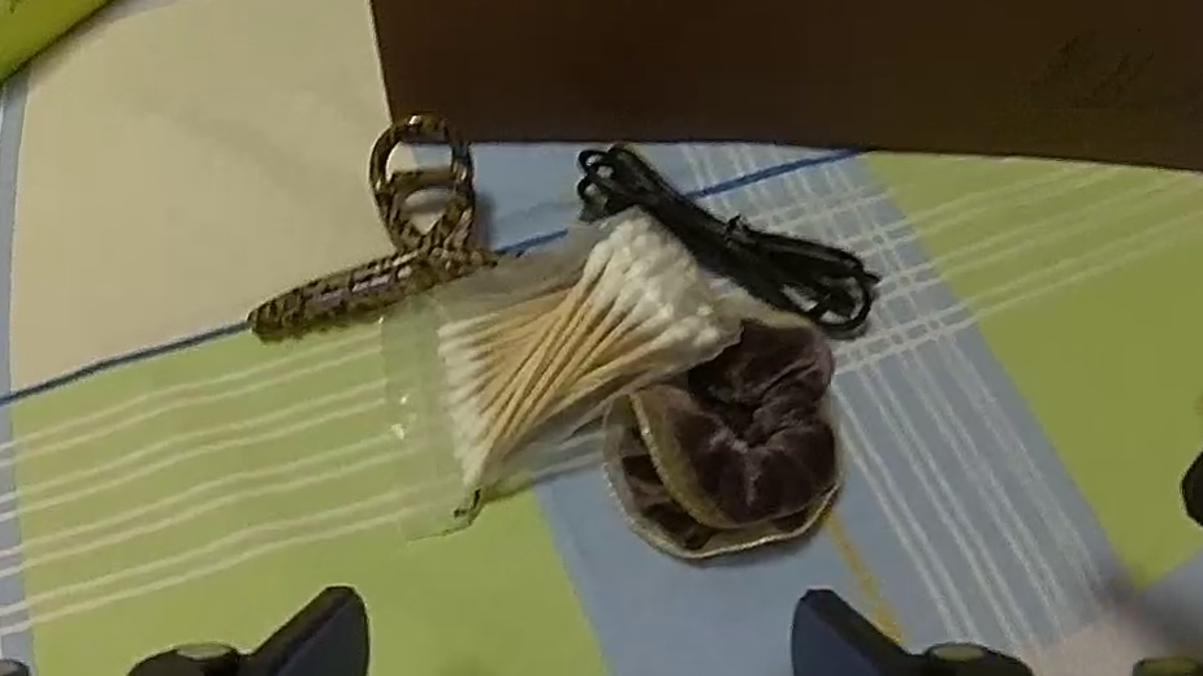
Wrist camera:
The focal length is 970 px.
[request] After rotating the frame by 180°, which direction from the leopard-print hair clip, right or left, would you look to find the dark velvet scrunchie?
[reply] Left.
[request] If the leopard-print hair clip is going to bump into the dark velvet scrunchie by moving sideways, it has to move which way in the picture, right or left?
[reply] Right.
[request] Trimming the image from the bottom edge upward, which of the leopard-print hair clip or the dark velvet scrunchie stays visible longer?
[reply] The leopard-print hair clip.
